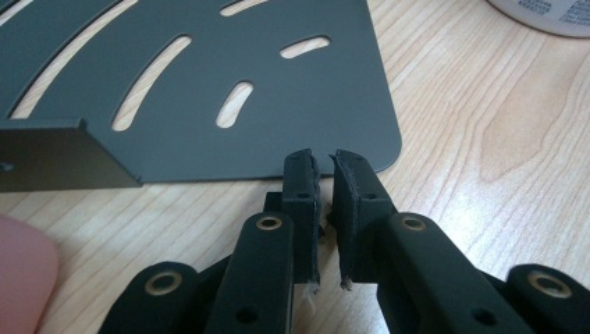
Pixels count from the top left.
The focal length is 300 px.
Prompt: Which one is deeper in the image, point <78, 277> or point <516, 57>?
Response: Point <516, 57>.

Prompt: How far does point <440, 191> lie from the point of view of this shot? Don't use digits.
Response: Twelve centimetres.

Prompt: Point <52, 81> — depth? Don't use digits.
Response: Thirteen centimetres.

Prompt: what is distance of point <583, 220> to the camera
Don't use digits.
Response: Twelve centimetres.

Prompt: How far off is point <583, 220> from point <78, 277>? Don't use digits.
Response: Eighteen centimetres.

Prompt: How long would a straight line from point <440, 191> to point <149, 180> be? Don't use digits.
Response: Eleven centimetres.

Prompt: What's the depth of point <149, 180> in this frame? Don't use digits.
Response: Eleven centimetres.

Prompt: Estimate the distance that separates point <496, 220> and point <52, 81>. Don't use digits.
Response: Nineteen centimetres.

